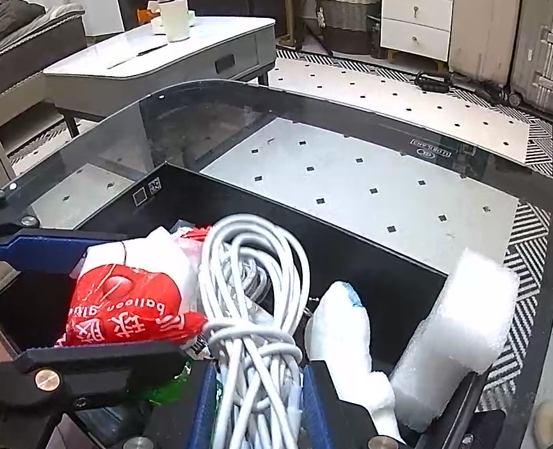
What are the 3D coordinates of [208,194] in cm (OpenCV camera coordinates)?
(-3.4, -1.6, 19.6)

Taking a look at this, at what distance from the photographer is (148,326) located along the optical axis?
115 millimetres

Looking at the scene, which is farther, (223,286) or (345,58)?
(345,58)

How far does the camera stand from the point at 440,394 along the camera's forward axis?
10.9cm

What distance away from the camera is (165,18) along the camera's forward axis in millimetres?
995

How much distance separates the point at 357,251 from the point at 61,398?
0.122 meters

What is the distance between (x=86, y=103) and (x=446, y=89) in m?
1.406

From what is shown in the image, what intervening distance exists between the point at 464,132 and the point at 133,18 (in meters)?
2.447

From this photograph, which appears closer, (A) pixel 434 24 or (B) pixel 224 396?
(B) pixel 224 396

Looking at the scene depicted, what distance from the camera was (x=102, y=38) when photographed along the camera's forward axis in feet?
9.137

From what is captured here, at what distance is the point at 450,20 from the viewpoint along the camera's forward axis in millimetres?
1453

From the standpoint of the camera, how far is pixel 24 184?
364 millimetres

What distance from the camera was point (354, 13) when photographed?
1749 millimetres

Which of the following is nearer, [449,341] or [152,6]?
[449,341]

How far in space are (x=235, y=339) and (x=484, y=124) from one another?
1511 mm

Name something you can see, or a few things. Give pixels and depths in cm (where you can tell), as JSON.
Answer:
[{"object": "white cloth roll", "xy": [343, 333]}, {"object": "low white side table", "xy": [170, 52], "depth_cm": 94.9}, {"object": "coiled white cable", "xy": [260, 346]}]

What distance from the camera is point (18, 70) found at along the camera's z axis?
1360 mm

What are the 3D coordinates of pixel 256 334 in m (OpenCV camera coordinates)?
(-0.006, 0.033, 0.115)
